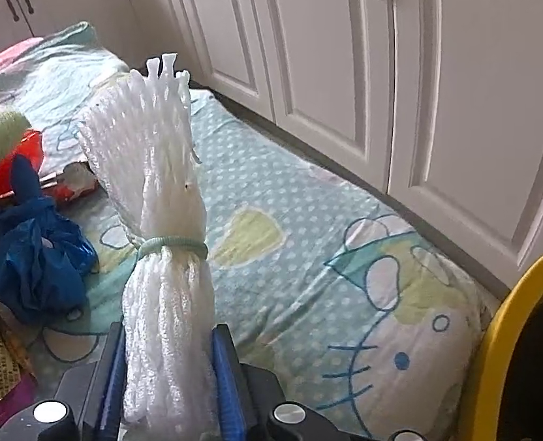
Answer this for the image: the spot at column 476, row 376 closer to the camera than the spot at column 455, row 177? Return JSON.
Answer:
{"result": true}
Give me the range from the camera to the spot at column 280, row 100. In centimeters, please. Roughly is fine. Return JSON.
Answer:
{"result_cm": 103}
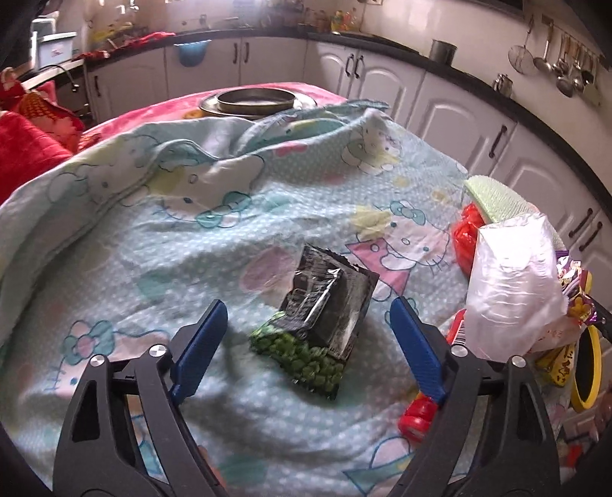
Answer this for the image: the spot at column 355, row 251 closer to the camera than the spot at column 357, row 120? Return JSON.
Answer:
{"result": true}
Give me the range from the camera to the spot at column 490, row 221. In centimeters, please. Roughly is fine. Return JSON.
Answer:
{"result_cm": 13}
